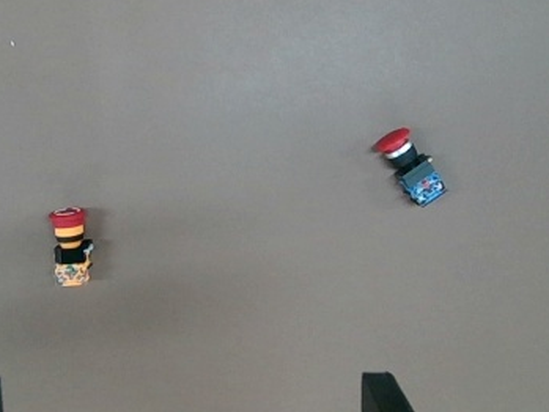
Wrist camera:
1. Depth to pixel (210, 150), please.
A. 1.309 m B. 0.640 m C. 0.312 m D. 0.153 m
B. 0.640 m
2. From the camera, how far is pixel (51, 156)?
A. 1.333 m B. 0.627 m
B. 0.627 m
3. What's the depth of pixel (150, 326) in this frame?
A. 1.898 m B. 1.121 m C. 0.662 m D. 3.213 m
C. 0.662 m
